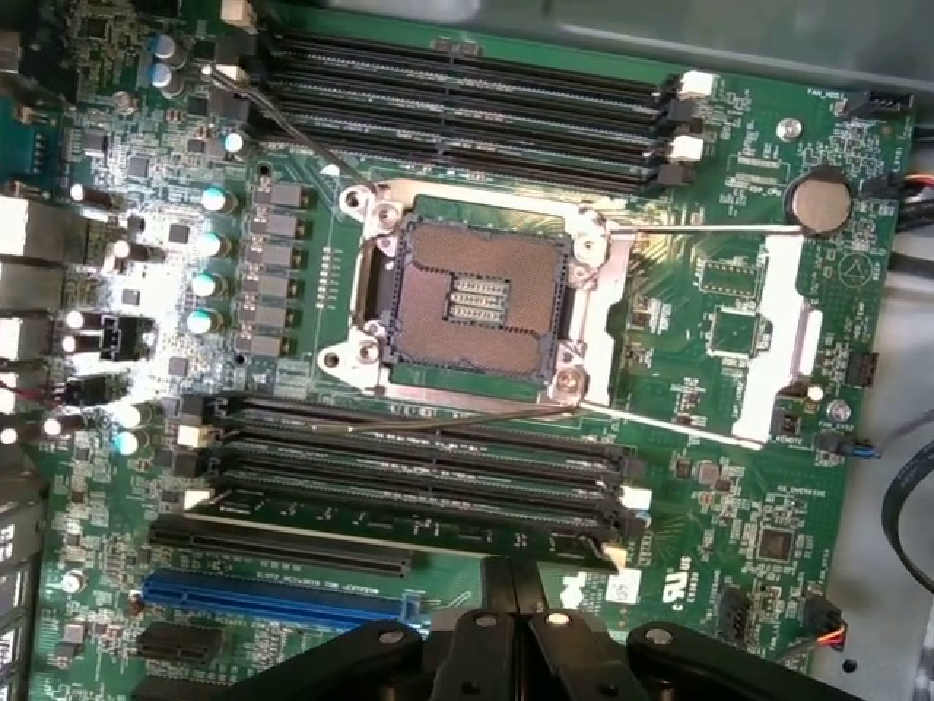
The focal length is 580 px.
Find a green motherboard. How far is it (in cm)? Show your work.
Pixel: (715, 335)
Opposite edges: (150, 350), (859, 415)
Apparent size = sqrt((859 - 150)^2 + (415 - 350)^2) = 712 px
Physical size ≈ 25.6 cm
Depth = focal length * physical size / apparent size = 580 * 25.6 / 712 = 20.9 cm
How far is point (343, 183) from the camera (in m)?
0.20
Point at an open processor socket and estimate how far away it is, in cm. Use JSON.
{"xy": [467, 292], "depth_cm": 20.2}
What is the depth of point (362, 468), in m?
0.21
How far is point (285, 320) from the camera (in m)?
0.20
